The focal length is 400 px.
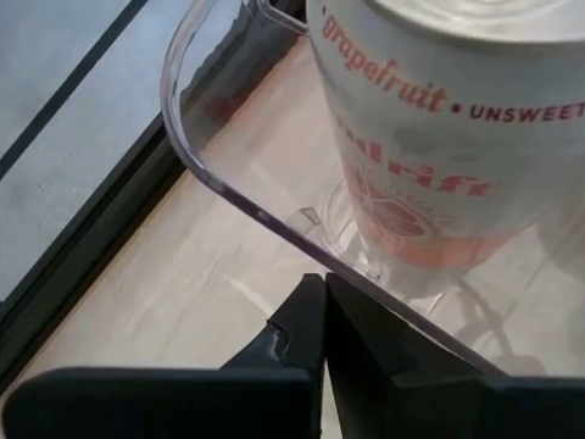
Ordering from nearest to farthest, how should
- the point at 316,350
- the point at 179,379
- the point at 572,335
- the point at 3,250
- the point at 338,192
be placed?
the point at 179,379, the point at 316,350, the point at 572,335, the point at 338,192, the point at 3,250

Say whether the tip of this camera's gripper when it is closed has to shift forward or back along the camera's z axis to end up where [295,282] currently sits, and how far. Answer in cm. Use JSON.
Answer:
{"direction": "forward", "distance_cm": 6.1}

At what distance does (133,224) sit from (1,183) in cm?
156.3

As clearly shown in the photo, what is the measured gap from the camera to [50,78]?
1495 mm

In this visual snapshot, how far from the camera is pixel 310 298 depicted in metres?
0.087

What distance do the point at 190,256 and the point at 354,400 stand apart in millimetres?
128

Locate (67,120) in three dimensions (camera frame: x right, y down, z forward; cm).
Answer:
(-82.8, -36.5, 140.8)

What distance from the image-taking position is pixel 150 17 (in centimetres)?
145.3

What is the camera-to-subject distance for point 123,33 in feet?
4.805

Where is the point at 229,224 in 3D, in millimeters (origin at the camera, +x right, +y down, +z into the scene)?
(-30, 3, 185)

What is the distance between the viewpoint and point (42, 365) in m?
0.186

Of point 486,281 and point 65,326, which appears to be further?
point 65,326

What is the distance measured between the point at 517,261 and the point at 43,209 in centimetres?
150.1

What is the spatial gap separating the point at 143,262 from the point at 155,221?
0.070ft

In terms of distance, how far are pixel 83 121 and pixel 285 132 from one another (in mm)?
1446

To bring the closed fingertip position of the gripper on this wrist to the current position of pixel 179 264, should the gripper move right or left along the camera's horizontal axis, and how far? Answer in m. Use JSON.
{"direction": "left", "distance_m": 0.059}

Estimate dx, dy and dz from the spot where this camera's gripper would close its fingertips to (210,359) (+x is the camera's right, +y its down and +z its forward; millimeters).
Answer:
(-41, 41, 60)

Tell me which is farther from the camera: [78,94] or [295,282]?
[78,94]

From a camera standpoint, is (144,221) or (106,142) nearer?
(144,221)

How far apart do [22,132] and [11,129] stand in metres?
0.065

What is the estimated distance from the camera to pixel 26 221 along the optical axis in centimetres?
131.7

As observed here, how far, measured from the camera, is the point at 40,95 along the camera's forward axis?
1479 millimetres

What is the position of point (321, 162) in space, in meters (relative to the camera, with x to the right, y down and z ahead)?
(0.013, -0.026, 0.186)

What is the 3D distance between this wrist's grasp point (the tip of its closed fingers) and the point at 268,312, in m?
0.065

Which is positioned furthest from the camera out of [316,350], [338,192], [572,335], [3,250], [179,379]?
[3,250]

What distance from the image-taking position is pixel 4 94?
1.533 meters

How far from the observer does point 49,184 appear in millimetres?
1340
